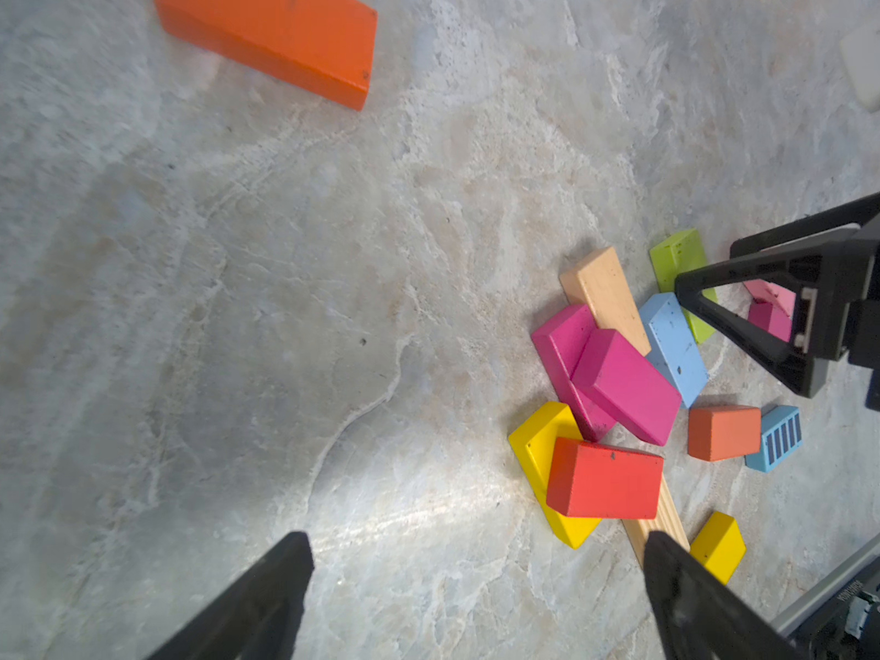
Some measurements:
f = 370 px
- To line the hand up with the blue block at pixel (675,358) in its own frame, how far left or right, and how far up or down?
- 11.5 cm right, 2.0 cm down
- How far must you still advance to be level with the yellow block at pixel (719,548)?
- 9.2 cm
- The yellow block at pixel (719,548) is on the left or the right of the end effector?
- right
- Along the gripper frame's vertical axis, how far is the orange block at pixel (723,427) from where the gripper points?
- 6.8 cm down
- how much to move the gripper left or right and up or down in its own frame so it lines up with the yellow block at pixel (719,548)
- 15.6 cm right, 13.4 cm down
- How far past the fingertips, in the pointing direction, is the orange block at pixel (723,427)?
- 12.5 cm
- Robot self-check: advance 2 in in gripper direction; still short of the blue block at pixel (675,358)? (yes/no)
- yes
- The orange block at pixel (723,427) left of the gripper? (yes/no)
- no
